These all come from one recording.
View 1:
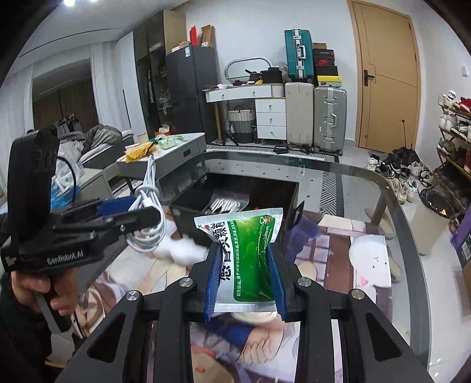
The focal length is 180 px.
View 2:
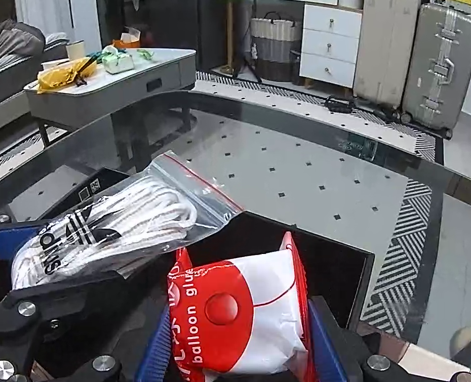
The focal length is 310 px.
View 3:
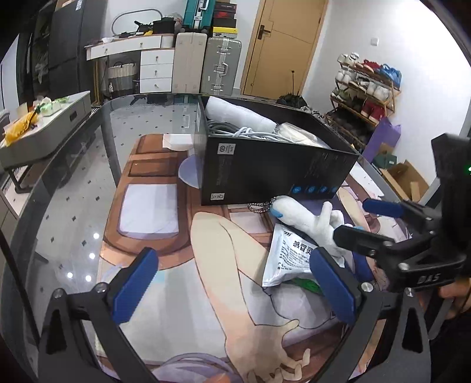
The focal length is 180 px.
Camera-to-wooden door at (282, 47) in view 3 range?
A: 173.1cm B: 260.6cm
A
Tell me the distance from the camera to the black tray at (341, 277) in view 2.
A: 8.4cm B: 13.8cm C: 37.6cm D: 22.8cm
B
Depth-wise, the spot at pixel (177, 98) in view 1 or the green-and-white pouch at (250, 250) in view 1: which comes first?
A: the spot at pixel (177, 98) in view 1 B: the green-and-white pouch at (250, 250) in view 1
B
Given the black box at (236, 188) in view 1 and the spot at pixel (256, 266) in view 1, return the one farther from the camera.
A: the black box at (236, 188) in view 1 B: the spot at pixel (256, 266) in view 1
A
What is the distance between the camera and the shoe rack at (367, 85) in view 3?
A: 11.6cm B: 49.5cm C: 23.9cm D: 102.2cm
D
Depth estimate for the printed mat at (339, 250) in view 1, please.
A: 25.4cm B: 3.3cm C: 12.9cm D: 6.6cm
A
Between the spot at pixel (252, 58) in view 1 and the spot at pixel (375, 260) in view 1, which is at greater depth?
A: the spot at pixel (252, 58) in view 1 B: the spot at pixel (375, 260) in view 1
A
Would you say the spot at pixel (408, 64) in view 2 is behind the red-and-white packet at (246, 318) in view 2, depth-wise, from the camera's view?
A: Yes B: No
A
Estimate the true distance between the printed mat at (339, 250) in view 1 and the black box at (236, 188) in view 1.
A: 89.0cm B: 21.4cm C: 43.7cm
B
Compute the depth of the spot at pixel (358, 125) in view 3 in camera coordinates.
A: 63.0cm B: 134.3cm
B
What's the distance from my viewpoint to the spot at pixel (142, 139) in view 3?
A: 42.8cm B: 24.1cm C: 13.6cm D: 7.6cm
B
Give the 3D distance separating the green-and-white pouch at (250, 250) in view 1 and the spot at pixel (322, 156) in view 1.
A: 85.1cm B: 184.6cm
B
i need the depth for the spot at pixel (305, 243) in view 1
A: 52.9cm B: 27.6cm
B
